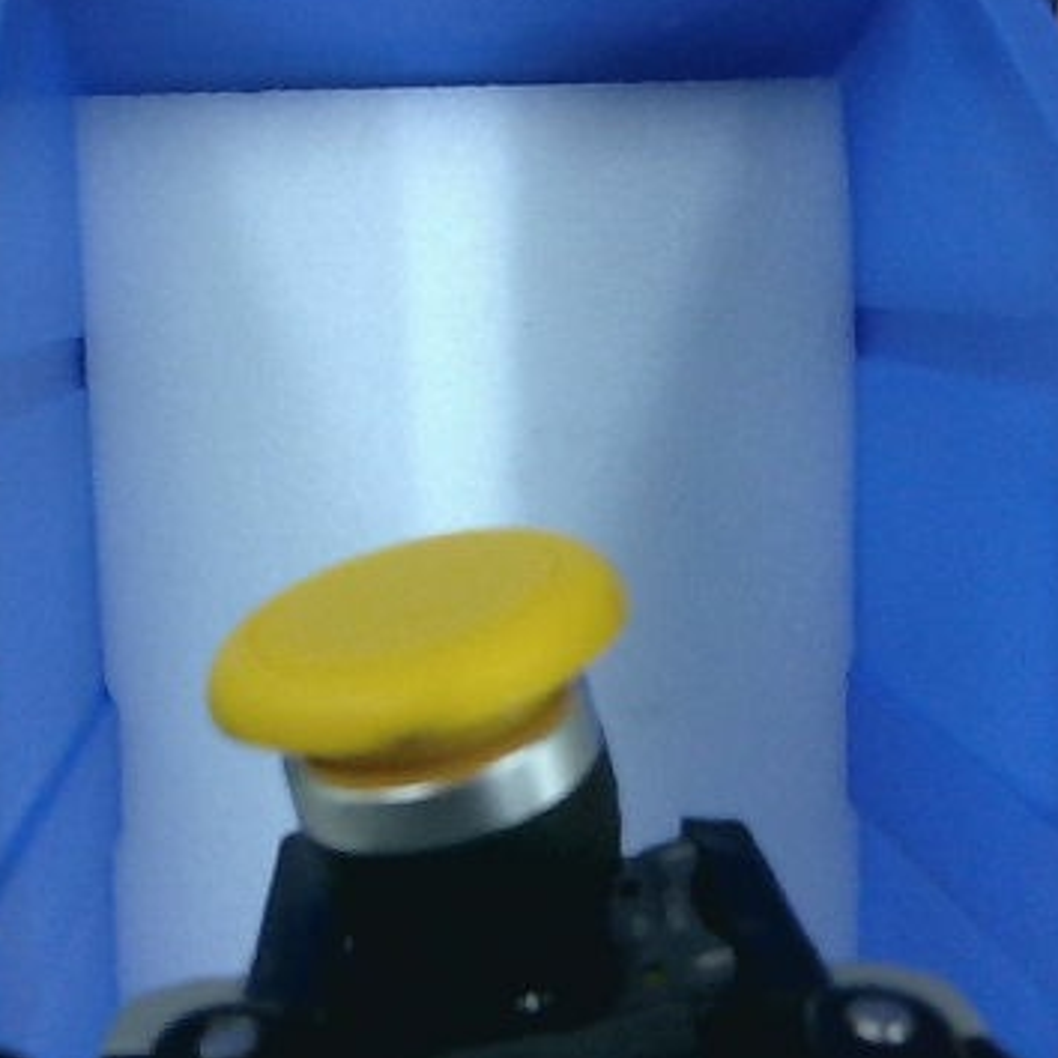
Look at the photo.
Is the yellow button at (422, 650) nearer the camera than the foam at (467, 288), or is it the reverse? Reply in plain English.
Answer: Comparing how far the yellow button at (422, 650) and the foam at (467, 288) are from the camera, the nearer is the yellow button.
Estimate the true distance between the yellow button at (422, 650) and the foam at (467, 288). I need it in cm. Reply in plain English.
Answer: A string stretched from the yellow button at (422, 650) to the foam at (467, 288) would measure 18.2 centimetres.
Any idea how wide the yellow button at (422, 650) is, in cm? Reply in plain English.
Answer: The true width of the yellow button at (422, 650) is 4.4 centimetres.
